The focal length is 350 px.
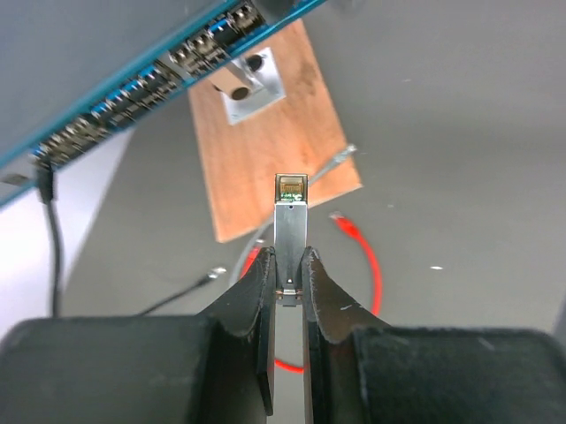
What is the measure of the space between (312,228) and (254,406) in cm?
39.2

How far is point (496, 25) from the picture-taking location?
41.7 centimetres

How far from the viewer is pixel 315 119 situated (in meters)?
0.483

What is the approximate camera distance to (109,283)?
602 millimetres

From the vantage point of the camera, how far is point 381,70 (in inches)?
18.42

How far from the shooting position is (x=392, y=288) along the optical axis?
0.406 m

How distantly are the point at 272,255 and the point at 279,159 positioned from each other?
0.371 meters

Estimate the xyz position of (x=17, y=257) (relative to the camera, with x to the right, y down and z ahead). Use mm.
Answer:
(-450, 75, 569)

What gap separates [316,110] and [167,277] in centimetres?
34.4

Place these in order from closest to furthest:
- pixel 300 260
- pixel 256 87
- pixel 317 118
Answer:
pixel 300 260, pixel 317 118, pixel 256 87

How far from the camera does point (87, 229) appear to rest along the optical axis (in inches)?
25.75

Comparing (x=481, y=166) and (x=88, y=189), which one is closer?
(x=481, y=166)

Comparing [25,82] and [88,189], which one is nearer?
[25,82]

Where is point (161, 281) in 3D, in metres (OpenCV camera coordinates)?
(-0.202, 0.110, 0.552)

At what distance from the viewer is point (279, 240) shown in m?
0.141

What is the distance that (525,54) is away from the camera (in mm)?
397

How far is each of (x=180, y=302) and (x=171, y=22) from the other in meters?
0.423

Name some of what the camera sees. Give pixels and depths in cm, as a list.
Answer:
- slim silver module (292, 212): 13.9 cm
- small metal bracket (253, 84): 51.9 cm
- wooden board (265, 150): 50.5 cm
- plug (348, 224): 43.7 cm
